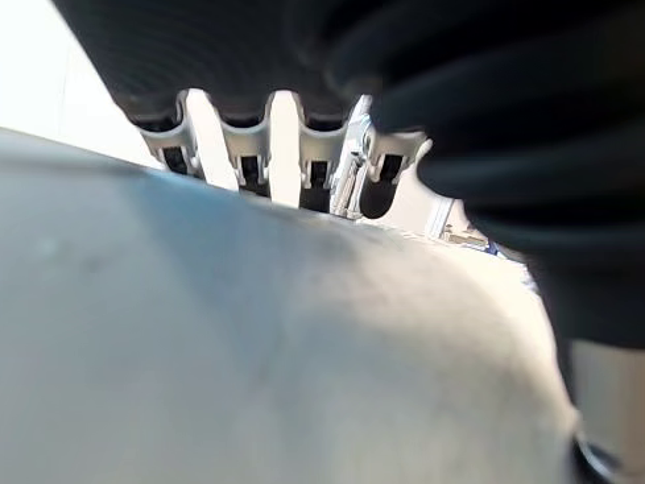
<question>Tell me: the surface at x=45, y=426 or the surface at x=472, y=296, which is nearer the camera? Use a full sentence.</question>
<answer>Between the surface at x=45, y=426 and the surface at x=472, y=296, the one closer to the camera is the surface at x=45, y=426.</answer>
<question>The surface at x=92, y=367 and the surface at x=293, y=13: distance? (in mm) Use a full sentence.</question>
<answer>The surface at x=293, y=13 lies at a distance from the surface at x=92, y=367 of about 71 millimetres.</answer>
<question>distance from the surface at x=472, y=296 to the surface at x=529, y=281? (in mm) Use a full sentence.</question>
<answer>The distance from the surface at x=472, y=296 to the surface at x=529, y=281 is 12 millimetres.</answer>
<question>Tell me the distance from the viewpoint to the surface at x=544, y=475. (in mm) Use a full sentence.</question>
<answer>The surface at x=544, y=475 has a depth from the camera of 102 millimetres.</answer>
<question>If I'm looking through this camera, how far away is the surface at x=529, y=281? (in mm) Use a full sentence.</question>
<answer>From the look of it, the surface at x=529, y=281 is 82 millimetres from the camera.</answer>
